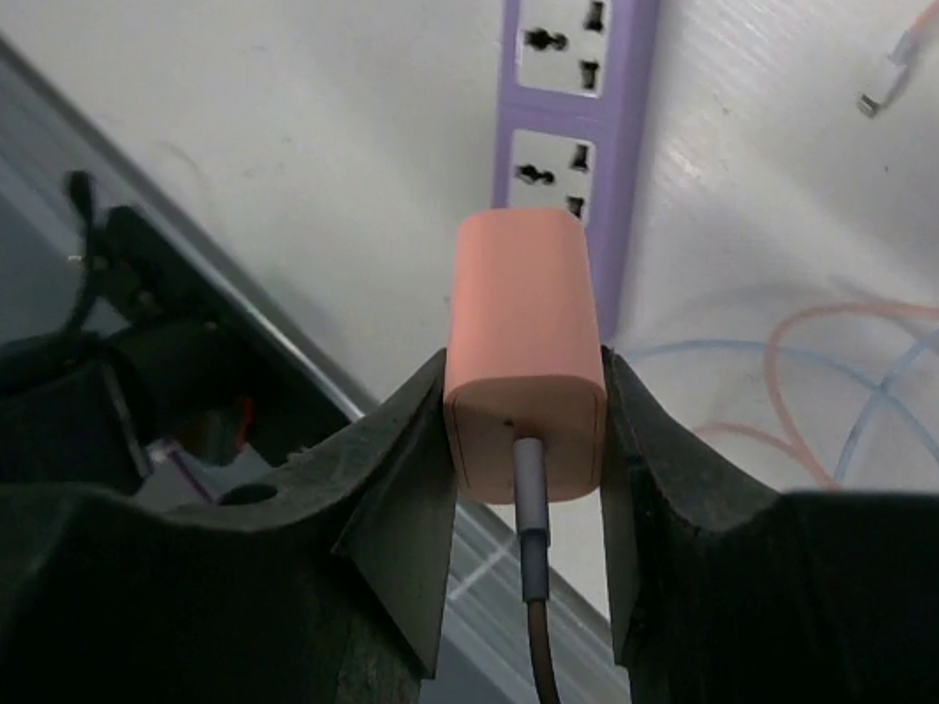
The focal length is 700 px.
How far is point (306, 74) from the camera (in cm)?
33.1
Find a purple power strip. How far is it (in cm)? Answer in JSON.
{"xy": [569, 126], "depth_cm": 25.2}
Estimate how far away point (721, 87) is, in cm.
25.5
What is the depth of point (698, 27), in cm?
25.1
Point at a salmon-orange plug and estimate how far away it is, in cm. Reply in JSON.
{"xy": [525, 346], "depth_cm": 11.6}
